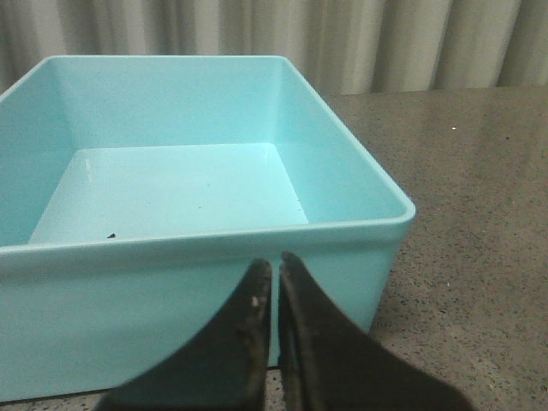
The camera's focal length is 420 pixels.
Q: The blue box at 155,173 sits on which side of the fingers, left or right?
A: Left
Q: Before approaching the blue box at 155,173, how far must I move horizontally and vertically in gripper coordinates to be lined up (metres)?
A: 0.115 metres left, 0.063 metres down
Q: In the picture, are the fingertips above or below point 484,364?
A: Above
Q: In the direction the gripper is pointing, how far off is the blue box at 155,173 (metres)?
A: 0.308 metres
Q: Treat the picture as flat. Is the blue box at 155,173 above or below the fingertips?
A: Above
